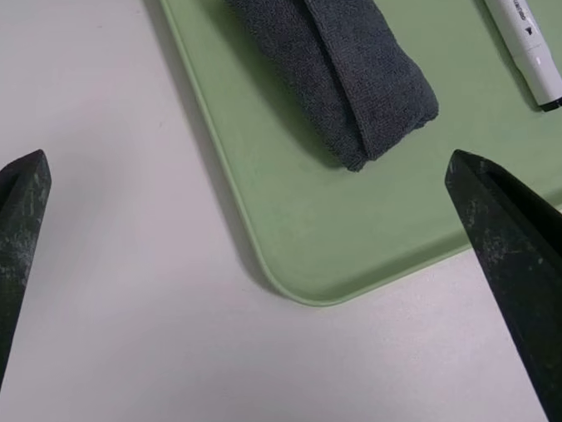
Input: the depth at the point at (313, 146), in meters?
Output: It's 0.294 m away.
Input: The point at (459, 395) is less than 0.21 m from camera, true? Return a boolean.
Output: false
